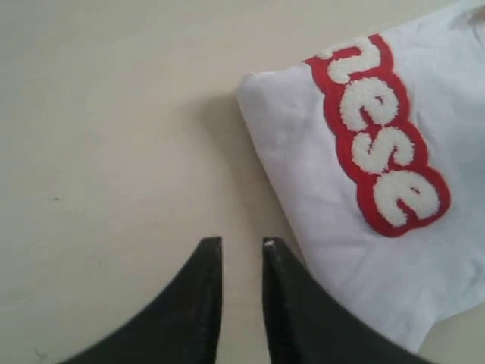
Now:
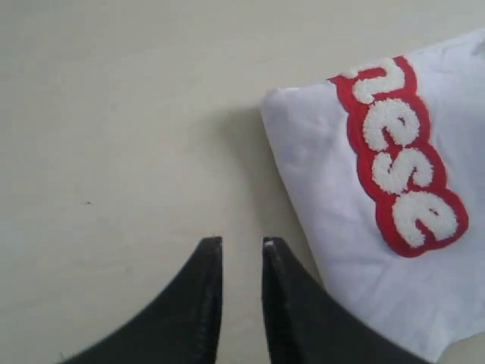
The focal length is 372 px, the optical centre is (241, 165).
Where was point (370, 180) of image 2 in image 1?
[350, 161]
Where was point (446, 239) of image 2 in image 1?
[429, 217]
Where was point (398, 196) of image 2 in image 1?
[379, 176]
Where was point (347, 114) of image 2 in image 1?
[323, 95]
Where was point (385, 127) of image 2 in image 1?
[363, 107]
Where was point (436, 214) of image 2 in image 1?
[418, 192]
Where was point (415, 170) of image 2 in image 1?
[395, 149]
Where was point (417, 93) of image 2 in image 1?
[393, 71]
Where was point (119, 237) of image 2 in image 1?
[97, 233]
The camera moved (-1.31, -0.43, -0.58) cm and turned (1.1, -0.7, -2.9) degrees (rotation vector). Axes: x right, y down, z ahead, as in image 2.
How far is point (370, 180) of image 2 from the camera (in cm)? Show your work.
Match in image 1: (350, 161)
Lens distortion: small
With the camera's turn undone = (350, 161) rotated by (-1.1, 0.7, 2.9) degrees = (355, 174)
Disparity in x = 355 - 370 = -15 px
Pixels from centre = 355 - 241 = 114 px
Depth = (focal length * move right - pixels from centre * move ahead) / disparity = (372 * (-1.31) - 114 * (-0.58)) / (-15) = (-487.32 - (-66.12)) / (-15) = -421.2 / (-15) = 28.1 cm
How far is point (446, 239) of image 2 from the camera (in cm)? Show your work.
Match in image 1: (429, 217)
Lens distortion: small
With the camera's turn undone = (429, 217) rotated by (-1.1, 0.7, 2.9) degrees = (432, 234)
Disparity in x = 432 - 446 = -14 px
Pixels from centre = 432 - 241 = 191 px
Depth = (focal length * move right - pixels from centre * move ahead) / disparity = (372 * (-1.31) - 191 * (-0.58)) / (-14) = (-487.32 - (-110.78)) / (-14) = -376.54 / (-14) = 26.9 cm
